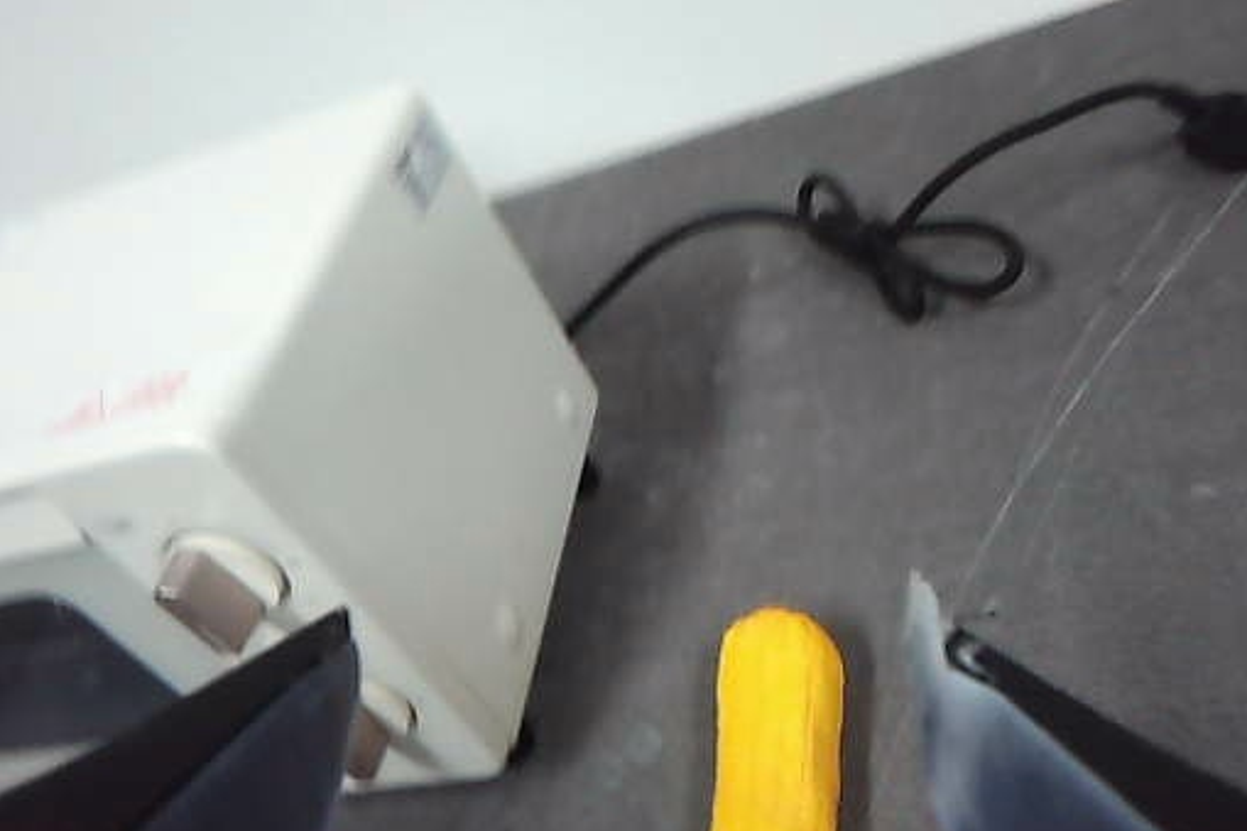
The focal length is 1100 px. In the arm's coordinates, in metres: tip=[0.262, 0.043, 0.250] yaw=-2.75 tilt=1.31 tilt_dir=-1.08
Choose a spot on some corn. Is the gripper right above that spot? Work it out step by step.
Corn: pixel (782, 797)
Spot straight below the gripper: below the picture
Offset right in the picture ≈ -0.025 m
Offset up in the picture ≈ 0.110 m
Picture right, in the arm's axes = (cos(yaw), sin(yaw)) = (cos(-2.75), sin(-2.75)) = (-0.924, -0.382)
Picture up, in the arm's axes = (-sin(yaw), cos(yaw)) = (0.382, -0.924)
Move = offset right * picture right + offset up * picture up = -0.025 * (-0.924, -0.382) + 0.110 * (0.382, -0.924) = (0.065, -0.092) m
New position = tip + move = (0.262, 0.043) + (0.065, -0.092) = (0.327, -0.049) m
Distance to move = sqrt(0.065^2 + (-0.092)^2) = 0.113 m
Lined up (within 0.02 m)? 0.113 >= 0.02, so no
